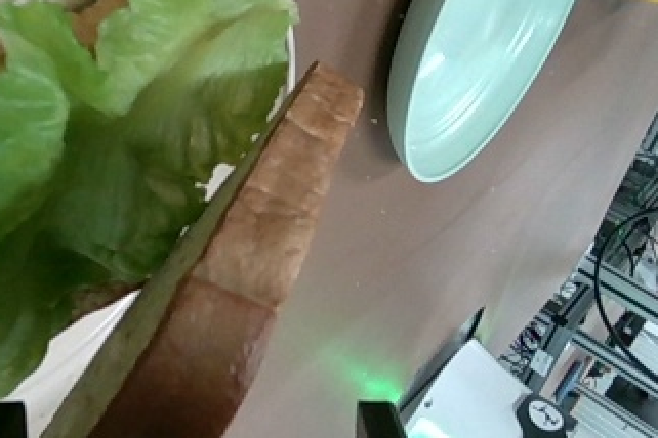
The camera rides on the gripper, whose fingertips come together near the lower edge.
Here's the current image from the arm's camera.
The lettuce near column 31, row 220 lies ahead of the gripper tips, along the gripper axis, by 1.8 in.
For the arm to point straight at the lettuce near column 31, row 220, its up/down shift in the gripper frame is 1.4 in up.
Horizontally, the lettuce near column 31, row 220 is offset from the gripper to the left.
